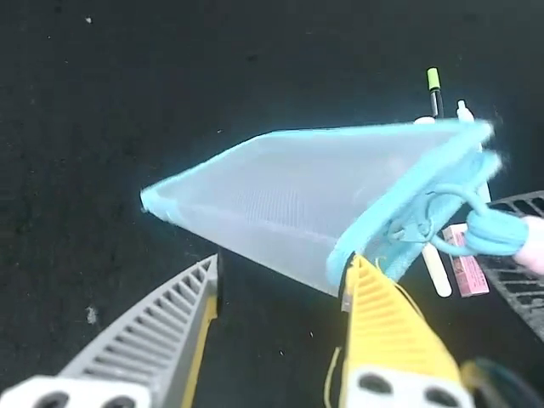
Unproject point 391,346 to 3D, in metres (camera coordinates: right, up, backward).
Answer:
(0.029, -0.033, -0.087)

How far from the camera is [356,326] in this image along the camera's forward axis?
94mm

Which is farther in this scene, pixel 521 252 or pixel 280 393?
pixel 280 393

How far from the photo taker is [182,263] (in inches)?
12.51

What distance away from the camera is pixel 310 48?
41.0cm

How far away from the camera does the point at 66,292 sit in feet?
0.998

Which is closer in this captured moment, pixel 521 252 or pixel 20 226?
pixel 521 252

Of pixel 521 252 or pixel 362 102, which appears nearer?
pixel 521 252

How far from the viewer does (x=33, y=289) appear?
0.304m

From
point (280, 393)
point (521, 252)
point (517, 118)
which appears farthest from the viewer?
point (517, 118)

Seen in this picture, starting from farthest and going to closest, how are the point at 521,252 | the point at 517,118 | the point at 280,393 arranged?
1. the point at 517,118
2. the point at 280,393
3. the point at 521,252

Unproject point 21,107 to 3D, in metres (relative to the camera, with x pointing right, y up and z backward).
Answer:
(-0.227, 0.086, -0.365)

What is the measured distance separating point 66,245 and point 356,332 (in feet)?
0.956

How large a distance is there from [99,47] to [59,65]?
0.042 metres

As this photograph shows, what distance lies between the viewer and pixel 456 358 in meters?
0.305

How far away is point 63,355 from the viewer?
0.941ft

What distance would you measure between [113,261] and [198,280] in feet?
0.723

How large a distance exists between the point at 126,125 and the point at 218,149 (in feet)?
0.293

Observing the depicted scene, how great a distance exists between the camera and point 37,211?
0.328m

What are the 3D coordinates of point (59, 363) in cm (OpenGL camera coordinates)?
(-14.9, -12.0, -28.5)

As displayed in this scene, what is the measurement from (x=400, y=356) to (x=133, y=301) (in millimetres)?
261

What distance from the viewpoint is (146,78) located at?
384 millimetres

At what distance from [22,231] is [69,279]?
0.060 meters
